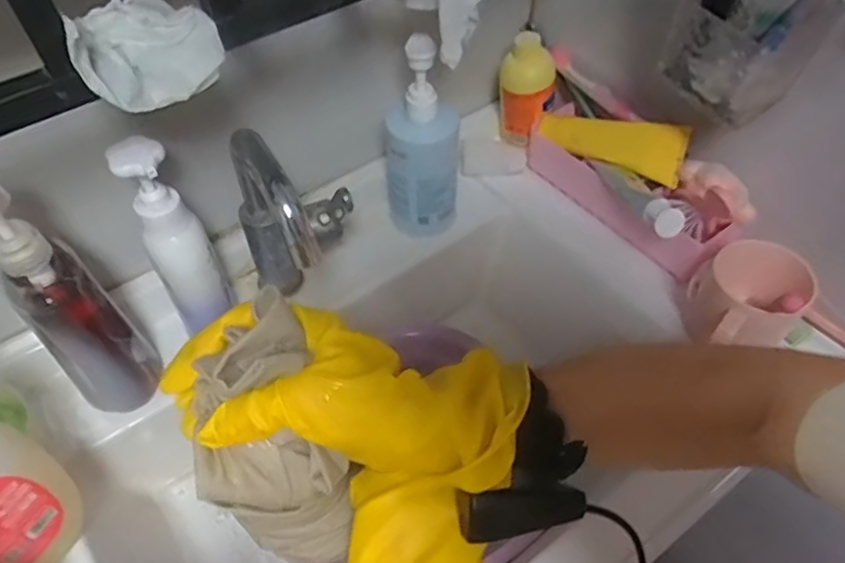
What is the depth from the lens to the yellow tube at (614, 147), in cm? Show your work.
Opposite edges: (539, 122), (684, 160)
Physical size parallel to the image plane ≈ 15.9 cm
Size in the image = √((684 − 539)² + (160 − 122)²) = 150 px
Focal length ≈ 610 px
Distance = focal length × physical size ÷ size in the image = 610 × 15.9 ÷ 150 = 64.7 cm
